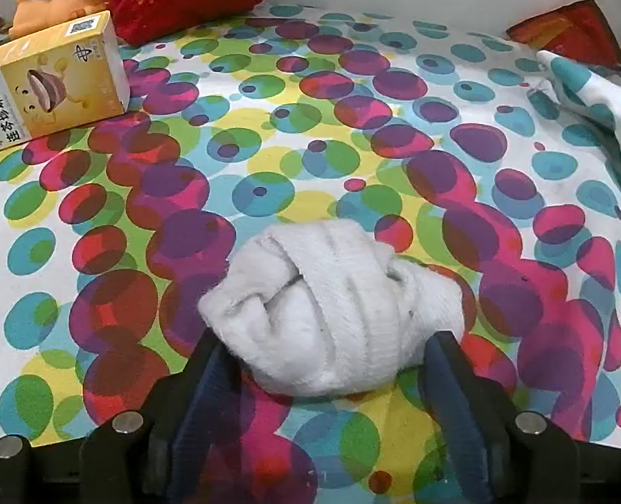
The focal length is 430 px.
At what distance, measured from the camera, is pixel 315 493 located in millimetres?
101

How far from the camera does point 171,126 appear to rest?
192mm

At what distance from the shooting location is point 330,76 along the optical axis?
0.708 ft

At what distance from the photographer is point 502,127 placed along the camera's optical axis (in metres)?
0.191

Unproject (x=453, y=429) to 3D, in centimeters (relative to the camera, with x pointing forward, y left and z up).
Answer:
(8.8, -3.2, -4.1)

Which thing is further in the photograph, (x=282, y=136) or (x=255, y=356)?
(x=282, y=136)

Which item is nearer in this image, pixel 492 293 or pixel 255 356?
pixel 255 356

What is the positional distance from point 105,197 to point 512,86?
223mm

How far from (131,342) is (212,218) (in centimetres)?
5.6

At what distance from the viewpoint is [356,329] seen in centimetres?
10.3

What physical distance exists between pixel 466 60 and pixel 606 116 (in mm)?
100

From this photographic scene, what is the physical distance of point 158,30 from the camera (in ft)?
0.790

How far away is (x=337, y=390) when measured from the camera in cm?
10.8

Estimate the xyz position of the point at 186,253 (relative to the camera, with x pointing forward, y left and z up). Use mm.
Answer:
(148, 44, -1)

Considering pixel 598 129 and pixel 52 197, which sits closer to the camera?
pixel 52 197

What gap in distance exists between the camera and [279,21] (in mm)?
259

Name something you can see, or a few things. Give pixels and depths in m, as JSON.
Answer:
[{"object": "orange toy", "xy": [52, 9], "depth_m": 0.221}, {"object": "rolled white sock", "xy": [329, 307], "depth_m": 0.105}]

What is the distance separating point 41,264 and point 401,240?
14.0 cm
